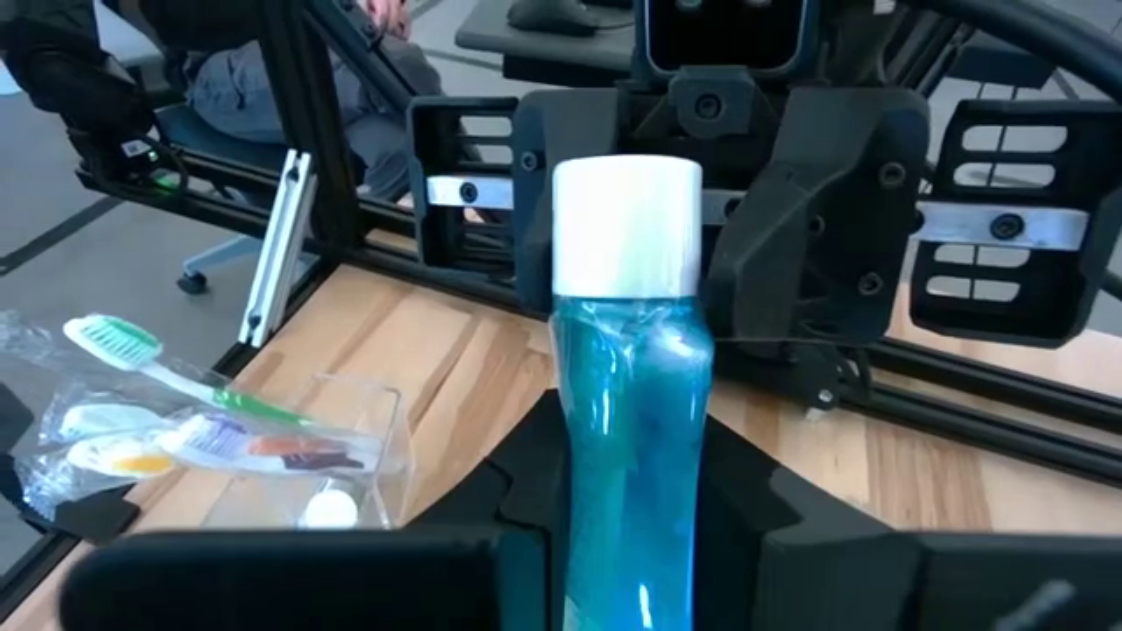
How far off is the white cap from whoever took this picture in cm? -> 8.5
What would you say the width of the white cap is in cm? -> 2.3
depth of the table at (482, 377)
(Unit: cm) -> 43.4
